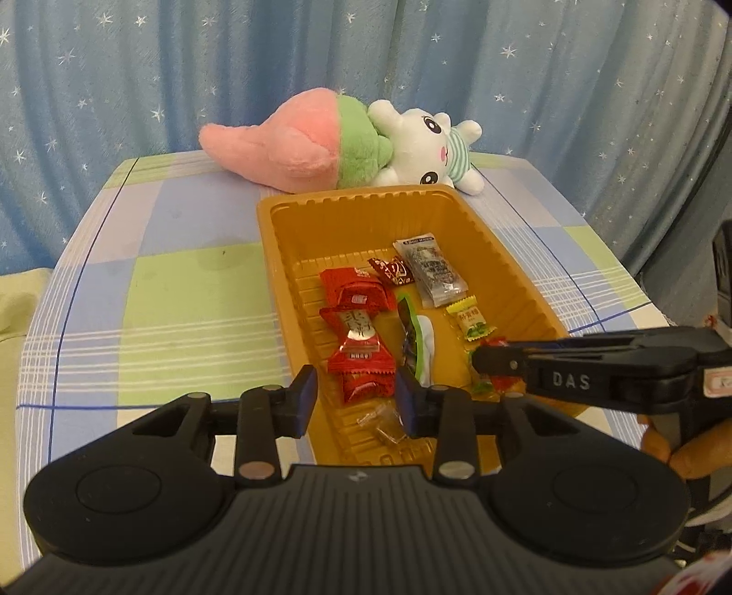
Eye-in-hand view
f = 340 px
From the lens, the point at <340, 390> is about 25cm away.
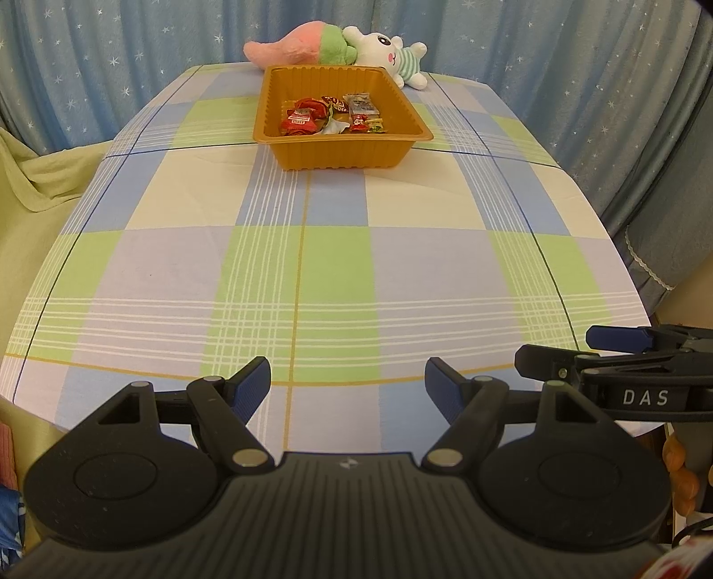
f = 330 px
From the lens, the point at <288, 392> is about 25cm away.
